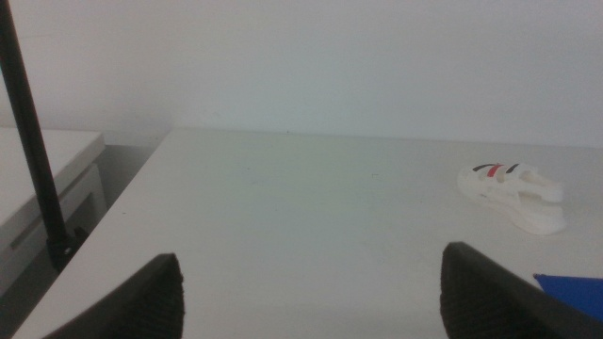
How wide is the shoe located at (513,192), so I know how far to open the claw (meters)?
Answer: Roughly 0.060m.
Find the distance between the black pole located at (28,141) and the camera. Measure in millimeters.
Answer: The black pole located at (28,141) sits about 428mm away.
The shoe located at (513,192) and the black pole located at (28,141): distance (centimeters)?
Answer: Looks like 50.5cm.
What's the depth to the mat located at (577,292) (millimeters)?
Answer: 371mm or so.
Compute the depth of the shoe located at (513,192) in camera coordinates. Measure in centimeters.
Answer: Approximately 46.2cm.
